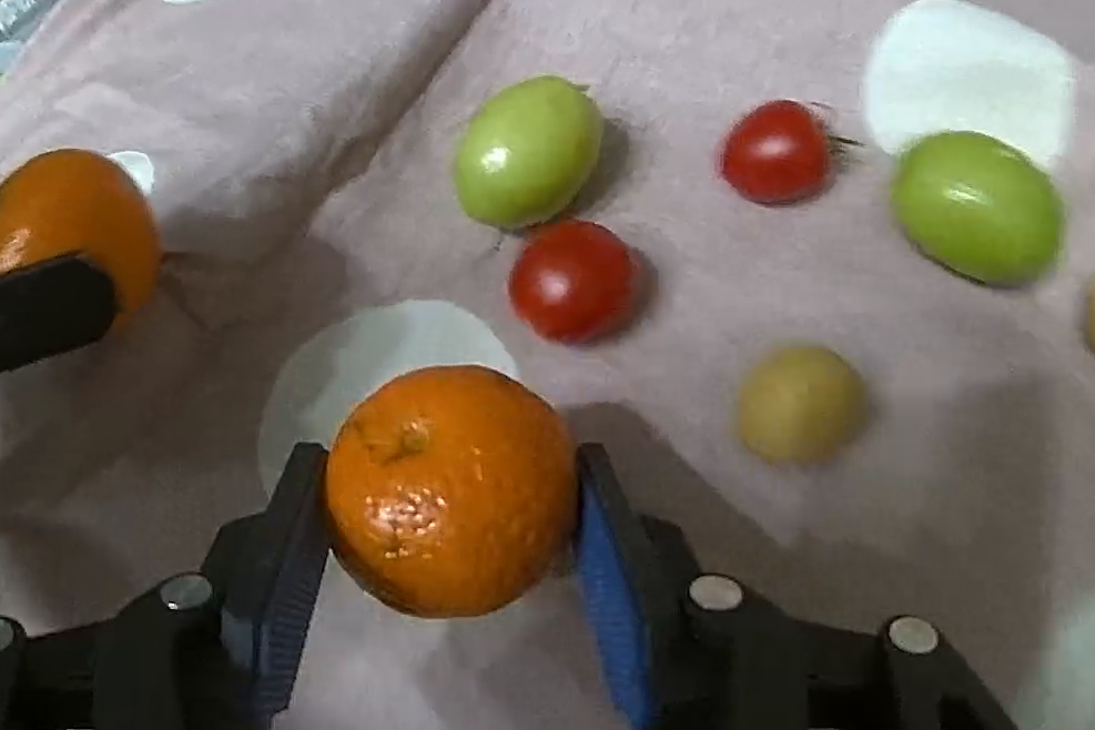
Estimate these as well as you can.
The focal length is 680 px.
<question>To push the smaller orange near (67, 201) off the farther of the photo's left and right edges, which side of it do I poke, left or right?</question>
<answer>left</answer>
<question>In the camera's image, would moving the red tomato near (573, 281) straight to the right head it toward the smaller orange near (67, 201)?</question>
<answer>no</answer>
